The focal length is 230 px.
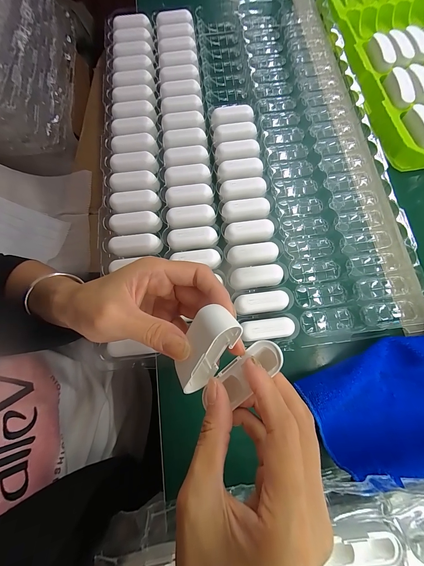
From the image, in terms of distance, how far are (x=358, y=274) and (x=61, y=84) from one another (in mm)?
1040

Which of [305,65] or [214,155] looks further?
[305,65]

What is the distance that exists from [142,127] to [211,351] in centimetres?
33.3

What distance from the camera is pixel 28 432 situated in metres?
0.219

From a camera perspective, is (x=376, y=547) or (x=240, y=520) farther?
(x=376, y=547)

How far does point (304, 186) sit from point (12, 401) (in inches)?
15.56

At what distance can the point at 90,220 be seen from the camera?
2.320 feet

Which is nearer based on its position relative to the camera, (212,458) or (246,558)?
(246,558)

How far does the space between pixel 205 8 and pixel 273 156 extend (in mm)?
313

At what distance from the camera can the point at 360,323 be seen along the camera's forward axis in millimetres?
276

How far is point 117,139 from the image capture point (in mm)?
329

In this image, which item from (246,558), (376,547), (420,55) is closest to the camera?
(246,558)

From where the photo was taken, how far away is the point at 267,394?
13.9 centimetres

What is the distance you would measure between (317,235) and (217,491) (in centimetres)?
28.2

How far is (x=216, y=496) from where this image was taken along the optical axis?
130 millimetres

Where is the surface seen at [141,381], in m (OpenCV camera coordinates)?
(-0.113, 0.156, 0.404)

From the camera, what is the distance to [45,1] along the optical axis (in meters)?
0.741

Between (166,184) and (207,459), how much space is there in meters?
0.297

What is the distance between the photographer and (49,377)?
0.833 ft

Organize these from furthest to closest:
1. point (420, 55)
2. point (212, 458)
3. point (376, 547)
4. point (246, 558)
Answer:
1. point (420, 55)
2. point (376, 547)
3. point (212, 458)
4. point (246, 558)

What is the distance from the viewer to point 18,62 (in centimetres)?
60.2

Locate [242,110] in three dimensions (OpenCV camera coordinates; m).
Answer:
(0.047, -0.256, 0.320)

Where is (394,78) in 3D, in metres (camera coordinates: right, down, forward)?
(0.277, -0.310, 0.310)
